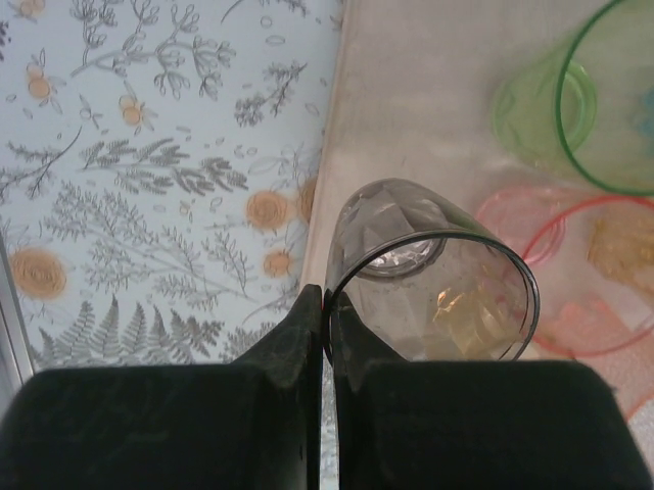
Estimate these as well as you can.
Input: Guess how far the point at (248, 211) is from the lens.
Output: 27.4 centimeters
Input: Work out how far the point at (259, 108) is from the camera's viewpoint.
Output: 25.3 centimeters
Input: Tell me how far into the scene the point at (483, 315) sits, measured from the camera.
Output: 15.4 centimeters
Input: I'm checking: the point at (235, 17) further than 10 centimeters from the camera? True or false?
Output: true
